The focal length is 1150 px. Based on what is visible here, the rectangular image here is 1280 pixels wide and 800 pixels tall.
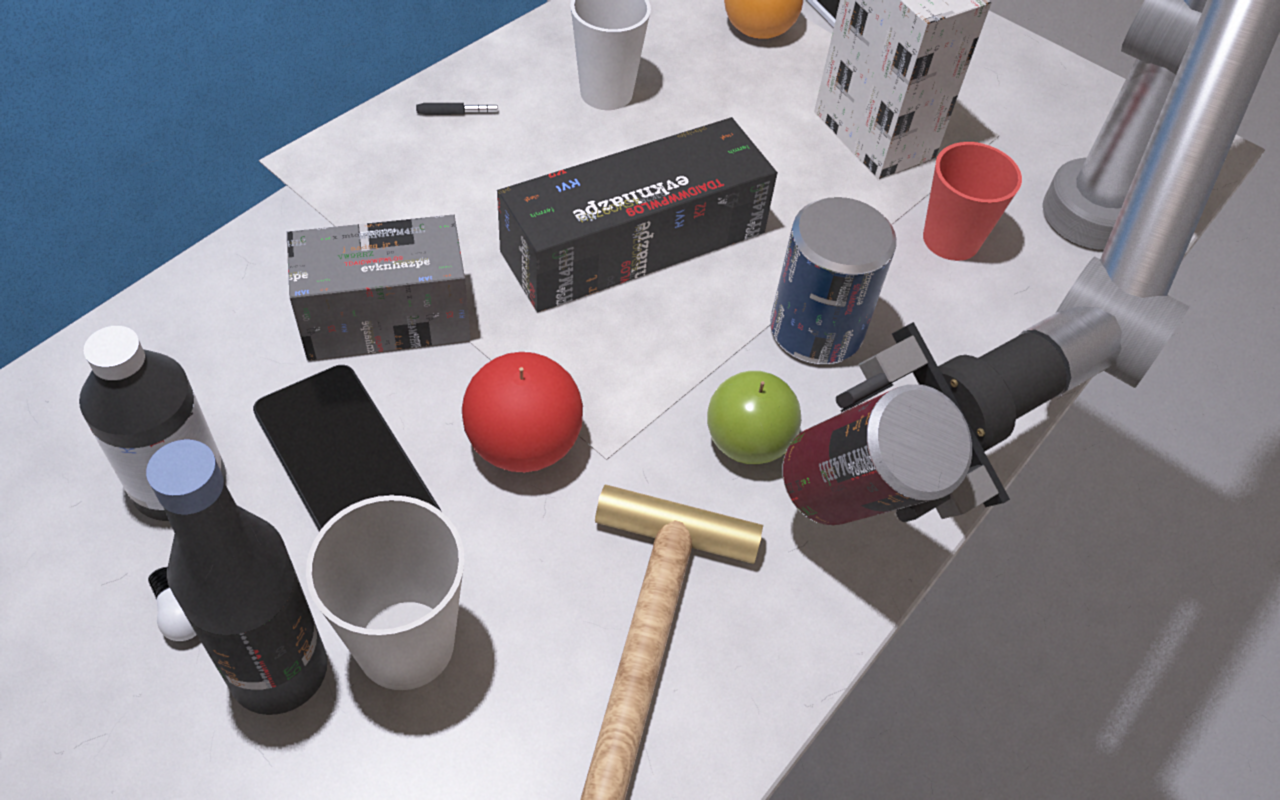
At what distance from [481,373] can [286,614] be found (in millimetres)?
217

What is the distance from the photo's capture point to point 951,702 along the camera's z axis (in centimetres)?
172.6

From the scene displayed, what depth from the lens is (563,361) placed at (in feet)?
2.828

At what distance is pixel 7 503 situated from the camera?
30.12 inches

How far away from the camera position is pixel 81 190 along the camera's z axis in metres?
1.177

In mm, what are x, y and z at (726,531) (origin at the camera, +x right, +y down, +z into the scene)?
(57, 87, 758)

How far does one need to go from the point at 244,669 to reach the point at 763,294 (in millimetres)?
481

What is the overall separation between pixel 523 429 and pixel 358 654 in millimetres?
177

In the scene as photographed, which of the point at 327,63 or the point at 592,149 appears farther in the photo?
the point at 327,63

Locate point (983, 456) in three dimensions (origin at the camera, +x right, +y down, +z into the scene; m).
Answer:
(0.212, 0.035, 0.708)

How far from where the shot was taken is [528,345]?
2.851 ft

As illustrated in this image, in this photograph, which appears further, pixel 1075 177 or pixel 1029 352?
pixel 1075 177

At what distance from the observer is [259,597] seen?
1.924ft

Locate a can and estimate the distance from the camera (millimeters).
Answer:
[879,457], 629 millimeters

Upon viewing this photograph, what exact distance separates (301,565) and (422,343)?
0.193 metres

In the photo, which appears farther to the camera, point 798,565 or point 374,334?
point 374,334

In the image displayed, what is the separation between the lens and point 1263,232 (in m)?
2.368

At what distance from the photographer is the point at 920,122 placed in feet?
3.171
